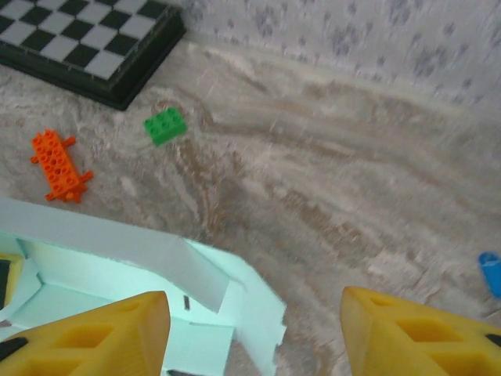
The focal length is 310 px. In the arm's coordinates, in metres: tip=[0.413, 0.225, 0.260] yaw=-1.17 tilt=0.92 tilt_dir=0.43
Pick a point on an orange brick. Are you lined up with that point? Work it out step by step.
Orange brick: pixel (59, 164)
Where the gripper would land, going straight down: (262, 326)
Gap right in the picture ≈ -0.244 m
Gap up in the picture ≈ 0.189 m
Picture right, in the arm's axes = (cos(yaw), sin(yaw)) = (cos(-1.17), sin(-1.17)) = (0.390, -0.921)
Picture up, in the arm's axes = (-sin(yaw), cos(yaw)) = (0.921, 0.390)
Move = gap right × picture right + gap up × picture up = -0.244 × (0.390, -0.921) + 0.189 × (0.921, 0.390) = (0.079, 0.298) m
New position = tip + move = (0.413, 0.225) + (0.079, 0.298) = (0.492, 0.523) m
Distance to move = √(0.079² + 0.298²) = 0.308 m
Lined up (within 0.02 m)? 0.308 ≥ 0.02, so no
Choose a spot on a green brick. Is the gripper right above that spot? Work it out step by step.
Green brick: pixel (165, 125)
Where the gripper would land, going straight down: (262, 326)
Gap right in the picture ≈ -0.117 m
Gap up in the picture ≈ 0.243 m
Picture right, in the arm's axes = (cos(yaw), sin(yaw)) = (cos(-1.17), sin(-1.17)) = (0.390, -0.921)
Picture up, in the arm's axes = (-sin(yaw), cos(yaw)) = (0.921, 0.390)
Move = gap right × picture right + gap up × picture up = -0.117 × (0.390, -0.921) + 0.243 × (0.921, 0.390) = (0.178, 0.203) m
New position = tip + move = (0.413, 0.225) + (0.178, 0.203) = (0.591, 0.428) m
Distance to move = √(0.178² + 0.203²) = 0.270 m
Lined up (within 0.02 m)? 0.270 ≥ 0.02, so no
